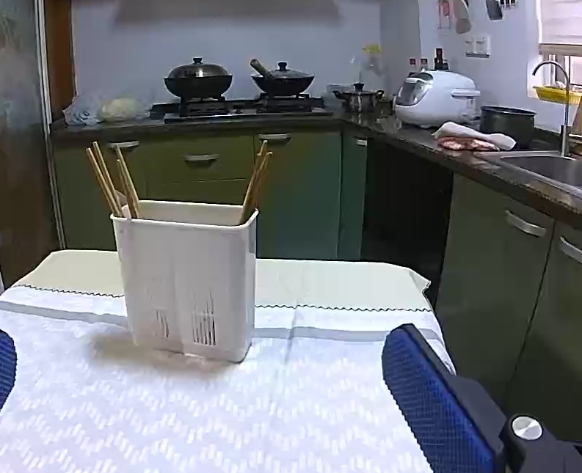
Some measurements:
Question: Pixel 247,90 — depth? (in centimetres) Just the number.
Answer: 235.4

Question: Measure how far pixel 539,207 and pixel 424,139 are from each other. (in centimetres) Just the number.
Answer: 63.1

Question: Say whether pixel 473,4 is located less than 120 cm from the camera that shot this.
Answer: Nope.

